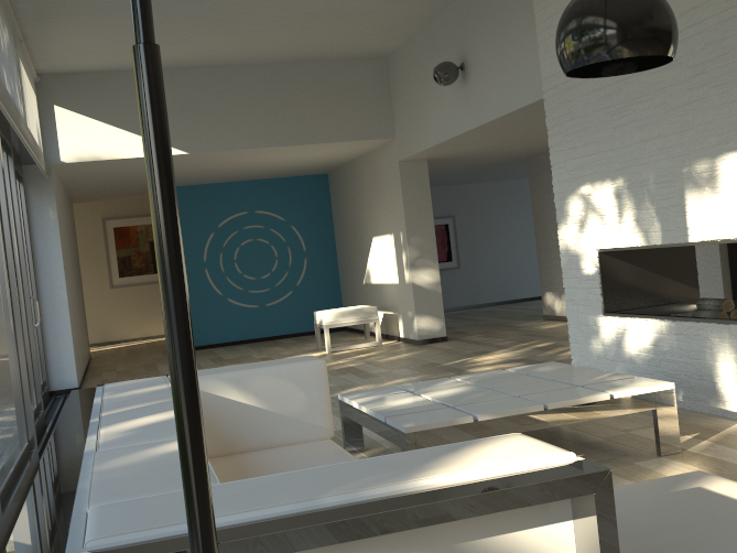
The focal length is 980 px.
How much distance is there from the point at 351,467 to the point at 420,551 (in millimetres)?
212

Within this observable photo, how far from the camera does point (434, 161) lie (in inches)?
423

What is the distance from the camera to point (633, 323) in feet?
18.2

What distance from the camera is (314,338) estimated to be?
12.8m

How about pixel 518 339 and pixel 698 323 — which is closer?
pixel 698 323

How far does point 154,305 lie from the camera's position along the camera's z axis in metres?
16.8

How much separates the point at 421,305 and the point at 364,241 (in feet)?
6.54

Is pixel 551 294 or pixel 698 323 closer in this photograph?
pixel 698 323

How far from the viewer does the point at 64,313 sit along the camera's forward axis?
31.0ft

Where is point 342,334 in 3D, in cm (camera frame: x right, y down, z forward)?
(-35, 77, 1305)

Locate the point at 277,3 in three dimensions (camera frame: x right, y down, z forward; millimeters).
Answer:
(-719, -2149, 7737)

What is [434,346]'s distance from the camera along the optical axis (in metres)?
10.0

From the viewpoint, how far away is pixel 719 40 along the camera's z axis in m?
4.51

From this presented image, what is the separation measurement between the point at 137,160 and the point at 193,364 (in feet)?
30.4

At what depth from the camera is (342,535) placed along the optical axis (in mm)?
1329

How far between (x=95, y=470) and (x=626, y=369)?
4.36 metres

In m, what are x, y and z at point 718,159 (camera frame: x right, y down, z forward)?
(1.68, -0.56, 4.61)

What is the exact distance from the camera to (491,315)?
13335 millimetres

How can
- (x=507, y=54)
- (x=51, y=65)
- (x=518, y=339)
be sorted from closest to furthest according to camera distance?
(x=507, y=54) → (x=51, y=65) → (x=518, y=339)

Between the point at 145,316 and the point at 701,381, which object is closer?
the point at 701,381

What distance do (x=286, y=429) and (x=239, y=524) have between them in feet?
6.71

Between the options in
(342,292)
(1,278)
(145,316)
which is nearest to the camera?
(1,278)

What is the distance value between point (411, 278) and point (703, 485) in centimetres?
805
